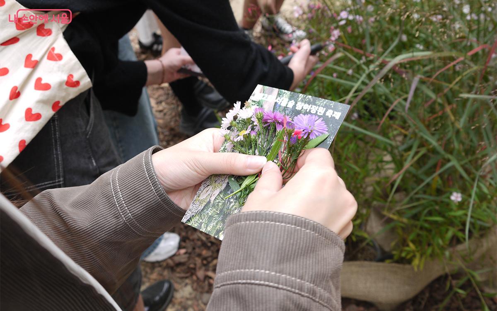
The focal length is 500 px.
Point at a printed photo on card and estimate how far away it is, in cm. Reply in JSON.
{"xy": [266, 138], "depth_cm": 51.5}
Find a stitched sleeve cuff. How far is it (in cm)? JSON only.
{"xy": [143, 196], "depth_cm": 50.7}
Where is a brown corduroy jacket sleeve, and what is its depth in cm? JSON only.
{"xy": [107, 218], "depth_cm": 51.3}
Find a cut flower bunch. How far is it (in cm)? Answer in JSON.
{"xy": [269, 139], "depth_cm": 51.2}
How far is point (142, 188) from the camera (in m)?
0.508
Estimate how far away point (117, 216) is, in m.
0.512
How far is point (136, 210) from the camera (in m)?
0.508
